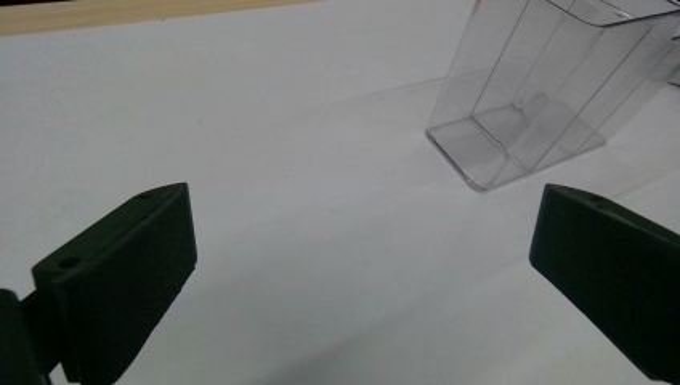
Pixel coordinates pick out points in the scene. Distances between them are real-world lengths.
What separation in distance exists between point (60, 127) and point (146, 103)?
0.161 ft

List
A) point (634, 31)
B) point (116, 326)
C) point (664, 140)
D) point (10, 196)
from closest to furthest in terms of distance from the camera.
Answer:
1. point (116, 326)
2. point (634, 31)
3. point (10, 196)
4. point (664, 140)

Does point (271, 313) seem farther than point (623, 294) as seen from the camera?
Yes

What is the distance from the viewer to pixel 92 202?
0.176 m

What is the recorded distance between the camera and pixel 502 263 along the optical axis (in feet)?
0.588

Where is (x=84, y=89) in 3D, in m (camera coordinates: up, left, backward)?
(0.068, 0.169, -0.227)

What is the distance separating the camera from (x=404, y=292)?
0.538 feet

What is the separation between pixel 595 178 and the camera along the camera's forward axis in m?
0.226

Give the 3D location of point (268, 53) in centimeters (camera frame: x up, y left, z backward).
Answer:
(11.0, 5.7, -27.5)

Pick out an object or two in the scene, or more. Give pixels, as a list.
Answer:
- clear plastic organiser (538, 97)

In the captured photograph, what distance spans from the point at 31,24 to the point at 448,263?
390mm

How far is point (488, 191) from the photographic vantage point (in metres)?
0.209

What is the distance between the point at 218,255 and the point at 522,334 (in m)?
0.145

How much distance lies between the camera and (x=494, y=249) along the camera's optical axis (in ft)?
0.605

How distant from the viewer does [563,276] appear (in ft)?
0.281

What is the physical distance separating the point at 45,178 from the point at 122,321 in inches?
6.62

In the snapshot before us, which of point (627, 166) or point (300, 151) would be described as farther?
point (627, 166)

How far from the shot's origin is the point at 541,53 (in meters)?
0.150
